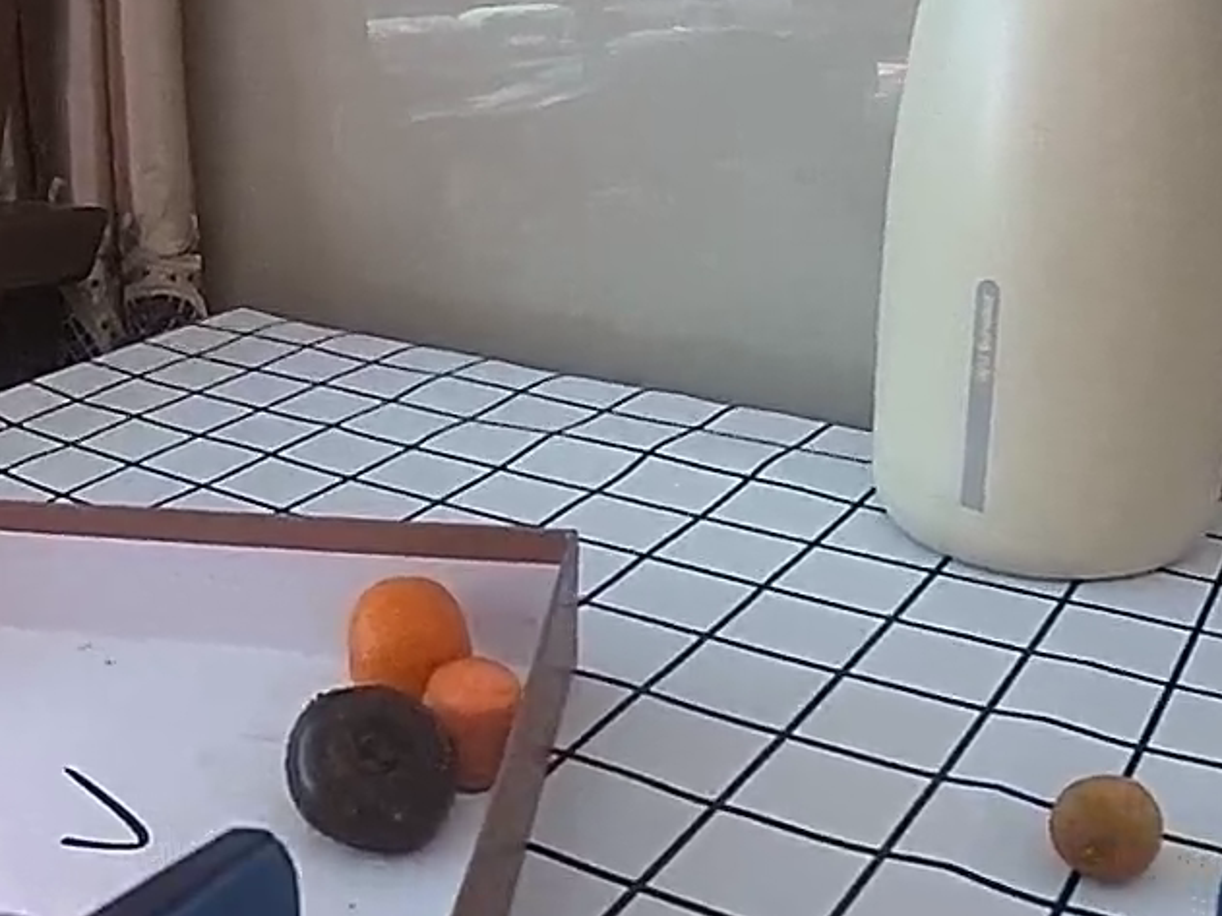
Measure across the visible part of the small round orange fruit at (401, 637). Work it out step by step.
Real span: about 3.5 cm
Endpoints: (347, 637), (469, 637)
Apparent span = 469 - 347 = 122 px
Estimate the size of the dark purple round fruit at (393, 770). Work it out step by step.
Real span: about 4.3 cm
Endpoints: (285, 770), (454, 770)
Apparent span = 454 - 285 = 169 px
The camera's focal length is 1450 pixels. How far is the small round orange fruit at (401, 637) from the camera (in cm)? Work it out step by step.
Distance = focal length * real span / apparent span = 1450 * 3.5 / 122 = 41.6 cm
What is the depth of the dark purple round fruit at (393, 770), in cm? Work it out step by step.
Distance = focal length * real span / apparent span = 1450 * 4.3 / 169 = 36.9 cm
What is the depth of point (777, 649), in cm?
45.5
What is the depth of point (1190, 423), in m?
0.487
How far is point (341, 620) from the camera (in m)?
0.428
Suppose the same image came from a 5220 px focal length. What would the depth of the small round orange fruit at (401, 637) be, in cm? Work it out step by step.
Distance = focal length * real span / apparent span = 5220 * 3.5 / 122 = 149.8 cm
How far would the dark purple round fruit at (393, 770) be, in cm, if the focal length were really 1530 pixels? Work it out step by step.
Distance = focal length * real span / apparent span = 1530 * 4.3 / 169 = 38.9 cm
